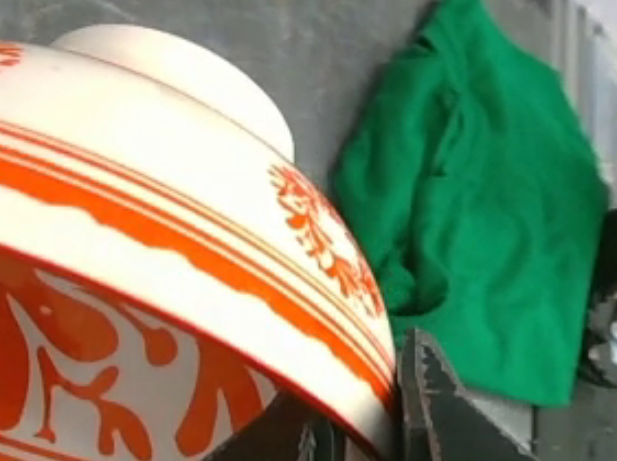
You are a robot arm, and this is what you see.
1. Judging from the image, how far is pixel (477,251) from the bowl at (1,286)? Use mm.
I get 403 mm.
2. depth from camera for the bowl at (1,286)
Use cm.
The bowl at (1,286) sits about 18.2 cm away.
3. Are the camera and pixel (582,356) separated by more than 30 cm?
Yes
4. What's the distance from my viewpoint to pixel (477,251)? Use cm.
Roughly 54.6 cm.
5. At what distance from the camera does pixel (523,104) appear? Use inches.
About 24.3 in from the camera.
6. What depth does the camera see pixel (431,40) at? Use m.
I'd estimate 0.599 m.
